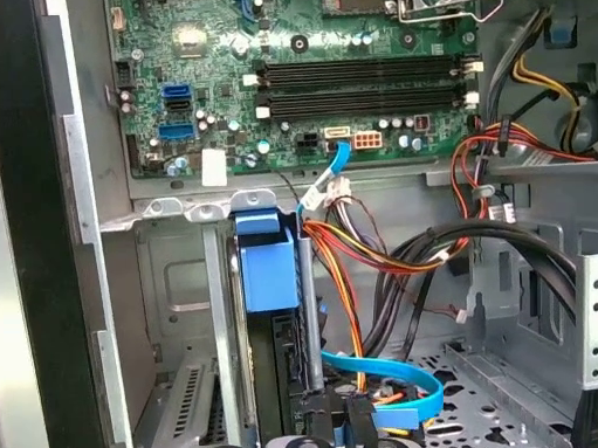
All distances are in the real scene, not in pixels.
Compute the norm of the vector from point 468,200 to point 262,419. No need to be exact.
=> Approximately 23 centimetres
From this vantage point, how far off is point 249,167? No need to be exact.
=> Approximately 33 centimetres
In this picture, how far from the camera is point 262,419? No need to be exact.
=> Approximately 20 centimetres
Estimate, in the real 3D scene, the distance from point 249,167 to point 176,228. No need to be exact.
=> Approximately 7 centimetres
Point 478,324 and point 256,432: which one is nearer to the camera?
=> Point 256,432
What distance separates point 499,370 from the camera? No need to be exact.
=> Approximately 32 centimetres
What's the camera depth reading for point 468,200? No need to be exact.
=> Approximately 35 centimetres
